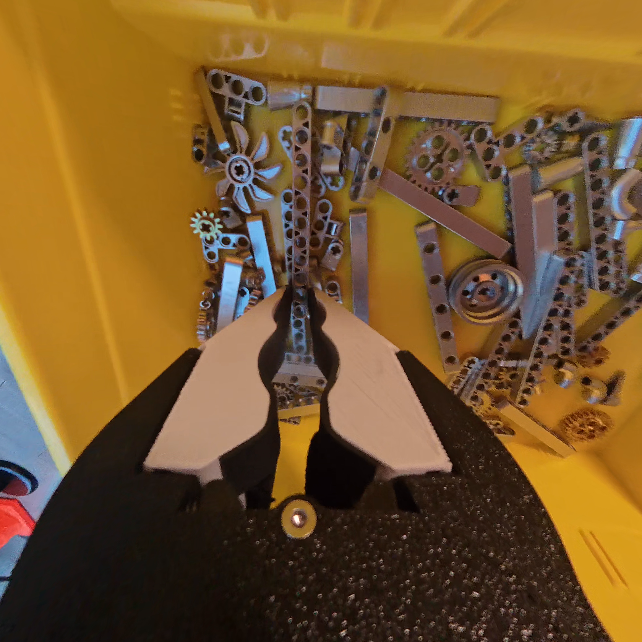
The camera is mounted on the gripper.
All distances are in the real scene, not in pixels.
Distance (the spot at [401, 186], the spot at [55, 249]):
0.12 metres
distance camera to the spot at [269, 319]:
0.11 metres
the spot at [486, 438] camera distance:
0.07 metres
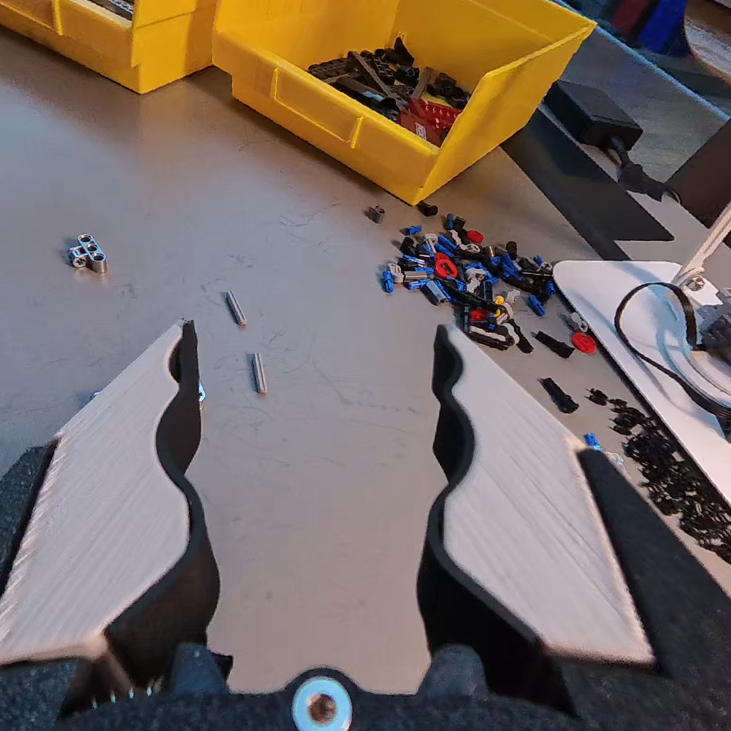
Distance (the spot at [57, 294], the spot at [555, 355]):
0.29 metres
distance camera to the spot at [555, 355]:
0.34 metres
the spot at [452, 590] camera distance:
0.07 metres
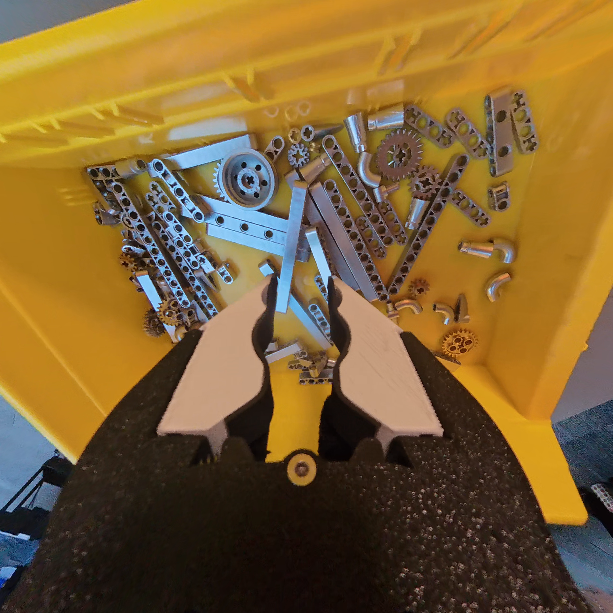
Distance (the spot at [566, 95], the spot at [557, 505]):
0.20 metres
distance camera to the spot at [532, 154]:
0.14 metres
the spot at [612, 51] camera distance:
0.10 metres
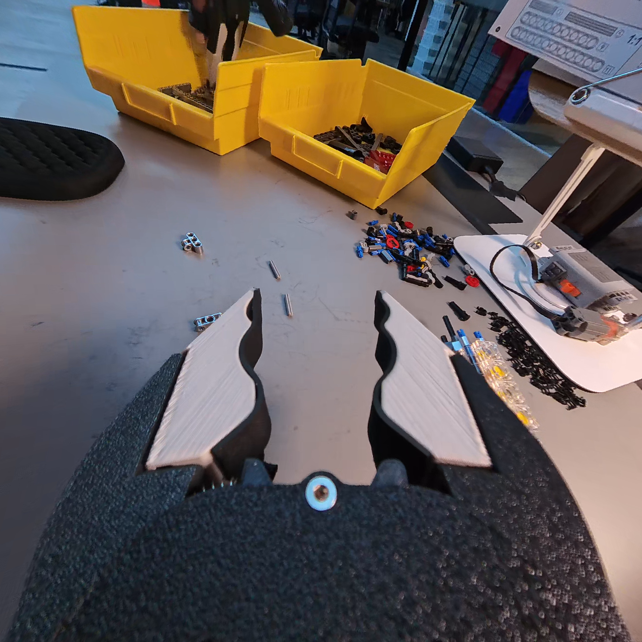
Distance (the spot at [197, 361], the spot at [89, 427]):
0.13 metres
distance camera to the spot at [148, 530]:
0.05 metres
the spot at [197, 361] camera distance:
0.09 metres
